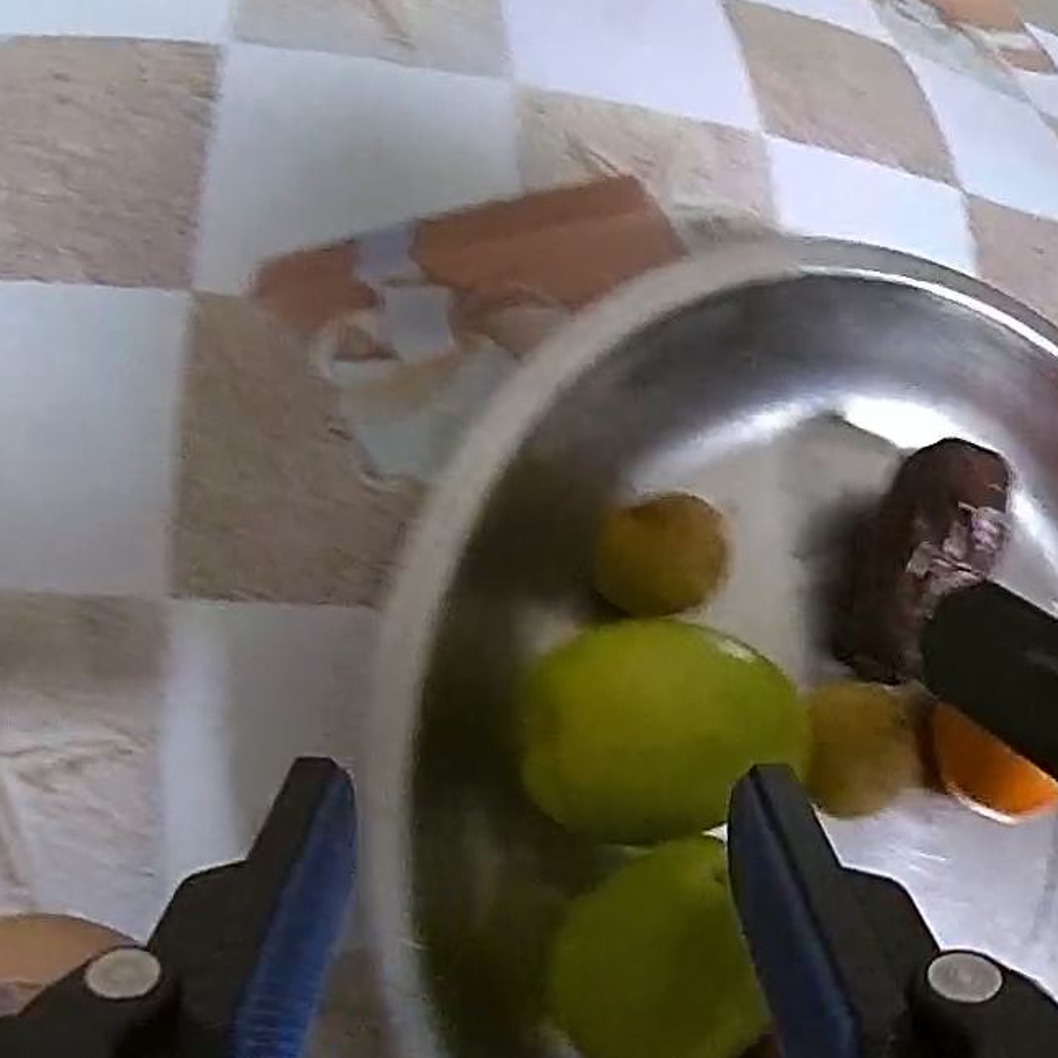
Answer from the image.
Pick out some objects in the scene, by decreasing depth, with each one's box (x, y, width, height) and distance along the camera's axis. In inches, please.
green fruit: [592, 492, 137, 124], 7.3 in
green fruit: [805, 682, 116, 136], 7.2 in
green fruit: [522, 620, 286, 225], 6.1 in

